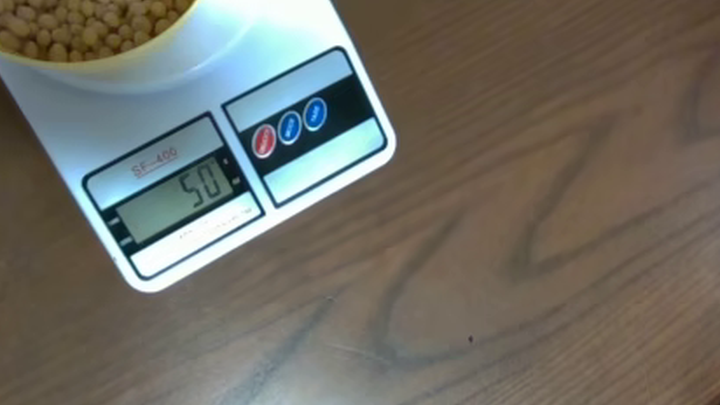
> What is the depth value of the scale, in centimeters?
26.7 cm
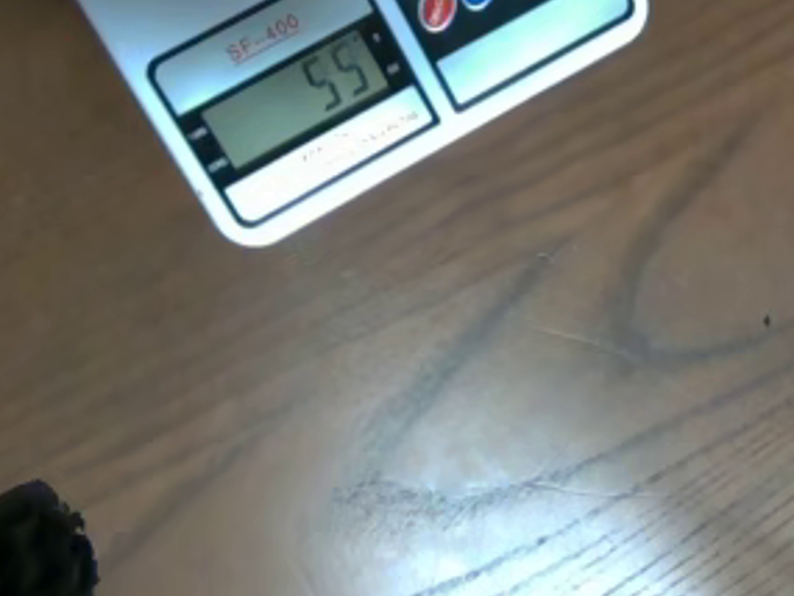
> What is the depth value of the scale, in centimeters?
26.8 cm
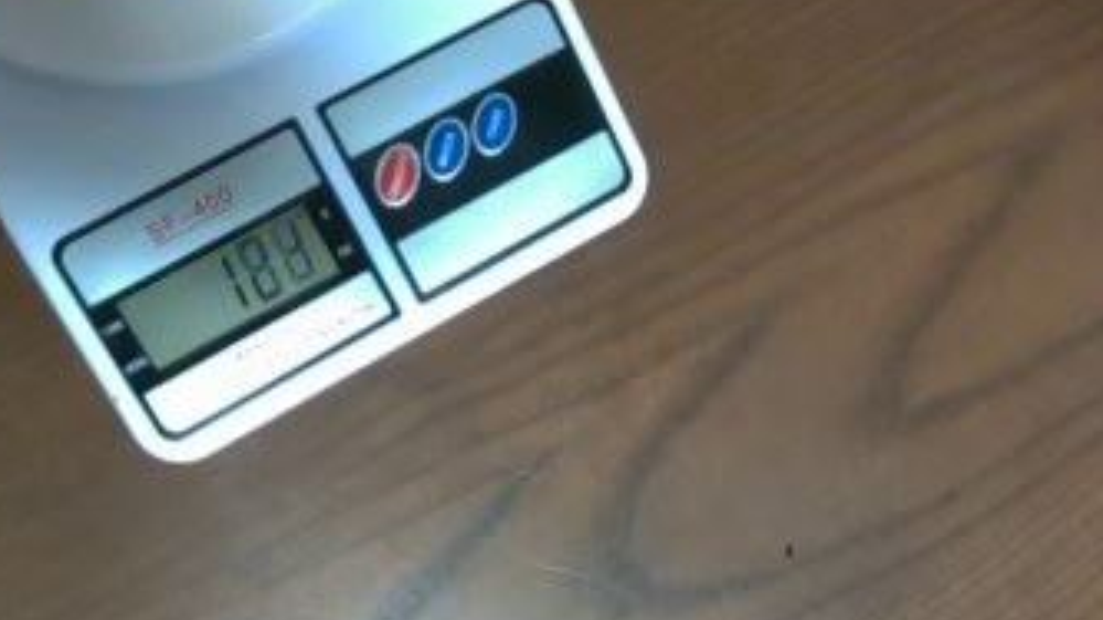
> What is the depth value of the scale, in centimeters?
26.7 cm
